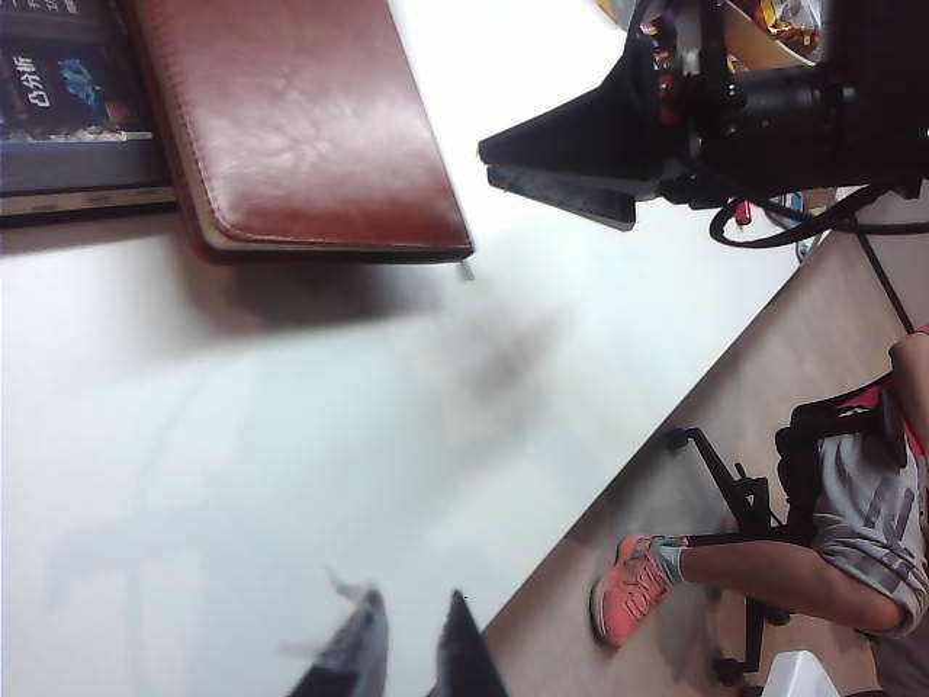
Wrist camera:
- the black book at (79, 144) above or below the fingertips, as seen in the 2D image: above
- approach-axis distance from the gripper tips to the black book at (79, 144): 17.9 centimetres
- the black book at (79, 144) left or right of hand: left
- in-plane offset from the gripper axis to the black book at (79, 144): left by 13.6 centimetres and up by 2.8 centimetres
